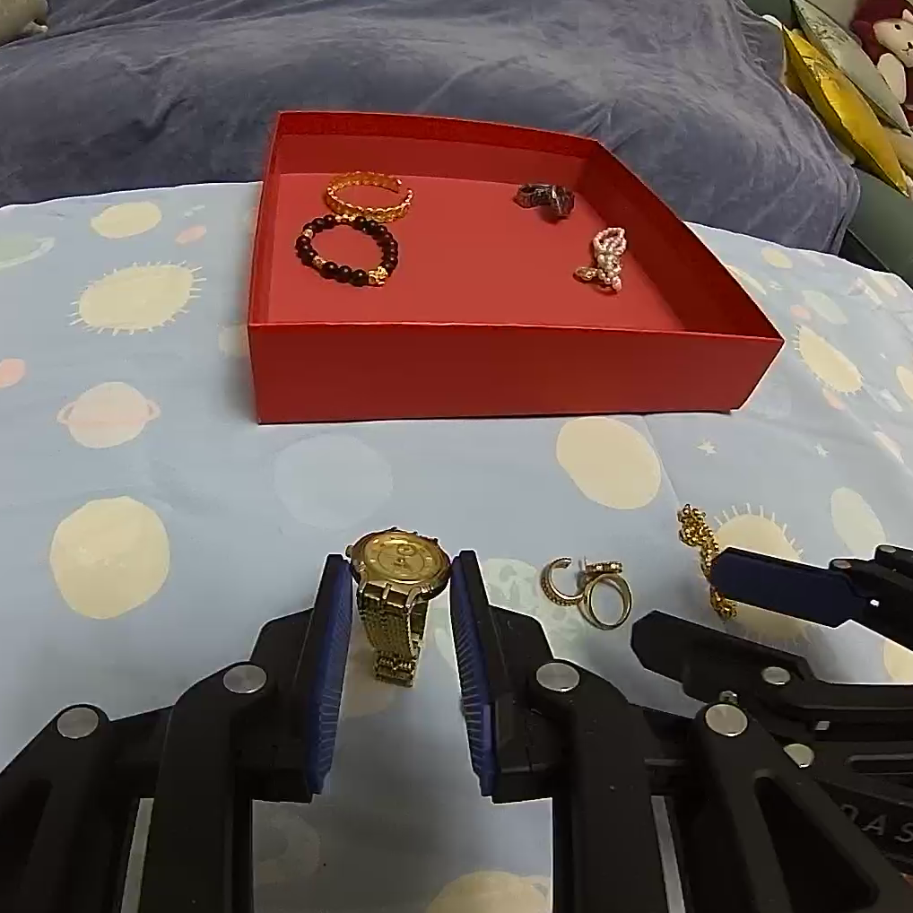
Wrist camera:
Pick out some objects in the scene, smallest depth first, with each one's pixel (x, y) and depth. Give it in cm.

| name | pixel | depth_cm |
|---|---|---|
| black bead bracelet | [387, 243] | 30.1 |
| red box | [536, 273] | 31.1 |

